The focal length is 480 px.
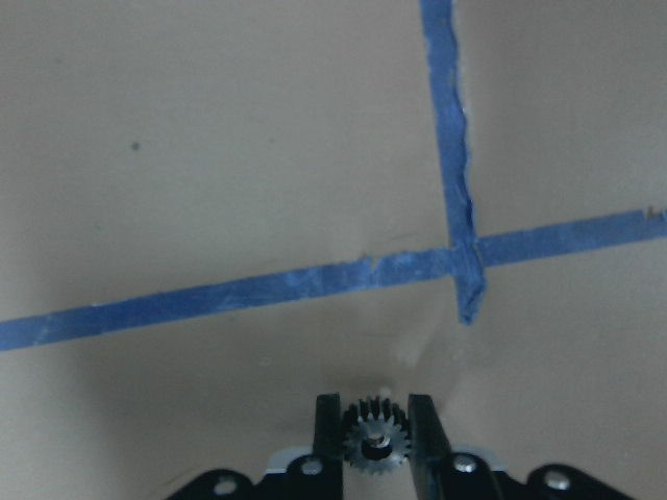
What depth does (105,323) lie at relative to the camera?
15.9cm

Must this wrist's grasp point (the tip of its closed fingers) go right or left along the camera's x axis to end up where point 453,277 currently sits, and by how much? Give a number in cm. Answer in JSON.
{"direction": "right", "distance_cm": 2.5}

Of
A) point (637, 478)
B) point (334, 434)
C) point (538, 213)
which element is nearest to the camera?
point (334, 434)

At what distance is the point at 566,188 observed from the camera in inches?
5.81

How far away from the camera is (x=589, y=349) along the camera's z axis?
159 millimetres

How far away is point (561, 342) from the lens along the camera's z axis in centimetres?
15.9

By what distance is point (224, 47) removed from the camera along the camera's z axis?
13.9 cm

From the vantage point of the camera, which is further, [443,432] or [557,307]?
[557,307]

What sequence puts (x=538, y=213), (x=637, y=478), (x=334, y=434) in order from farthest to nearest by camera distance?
(x=637, y=478), (x=538, y=213), (x=334, y=434)

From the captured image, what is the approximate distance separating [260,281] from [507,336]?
0.083m

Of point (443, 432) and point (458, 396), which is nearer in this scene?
point (443, 432)

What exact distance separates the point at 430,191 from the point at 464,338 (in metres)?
0.050

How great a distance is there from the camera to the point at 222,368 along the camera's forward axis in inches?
6.38

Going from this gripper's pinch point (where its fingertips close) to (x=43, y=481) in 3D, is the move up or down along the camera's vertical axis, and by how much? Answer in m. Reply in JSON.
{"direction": "down", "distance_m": 0.025}

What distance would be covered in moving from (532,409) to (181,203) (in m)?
0.134

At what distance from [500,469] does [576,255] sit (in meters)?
0.075

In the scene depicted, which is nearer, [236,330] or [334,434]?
[334,434]

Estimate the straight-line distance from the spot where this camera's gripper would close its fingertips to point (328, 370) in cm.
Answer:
2.3

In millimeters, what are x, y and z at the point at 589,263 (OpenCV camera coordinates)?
(80, 4, 153)

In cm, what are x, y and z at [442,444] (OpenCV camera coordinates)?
(2.7, 4.9, 12.3)

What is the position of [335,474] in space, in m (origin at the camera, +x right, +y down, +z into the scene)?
(0.000, 0.051, 0.110)

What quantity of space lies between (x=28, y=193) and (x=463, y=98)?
13.5cm

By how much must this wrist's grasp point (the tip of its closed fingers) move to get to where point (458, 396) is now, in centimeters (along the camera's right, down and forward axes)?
(2.9, -0.9, 0.3)

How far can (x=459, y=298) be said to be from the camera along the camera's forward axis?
0.511 feet

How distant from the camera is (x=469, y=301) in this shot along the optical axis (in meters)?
0.156

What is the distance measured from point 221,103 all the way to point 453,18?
0.071m

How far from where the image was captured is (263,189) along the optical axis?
14.8 centimetres
